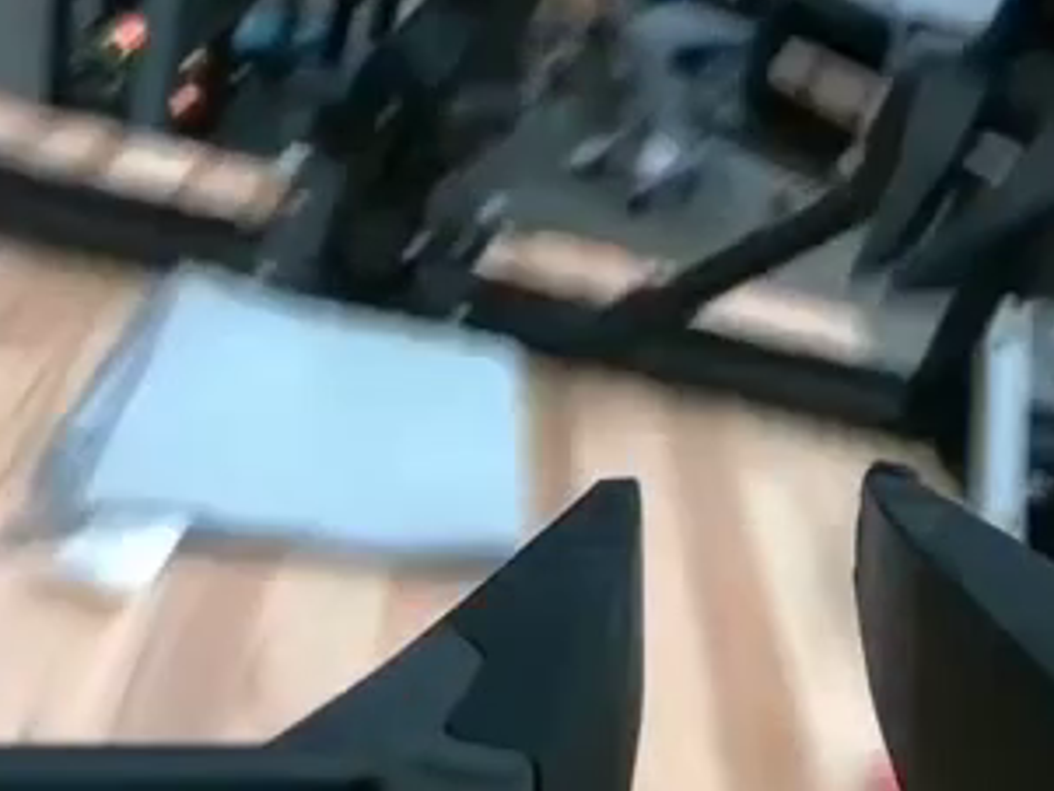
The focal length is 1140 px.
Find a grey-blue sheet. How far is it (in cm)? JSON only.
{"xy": [313, 418], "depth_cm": 54.9}
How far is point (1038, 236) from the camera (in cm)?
34.1
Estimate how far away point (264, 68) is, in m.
3.021
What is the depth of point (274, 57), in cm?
300.6
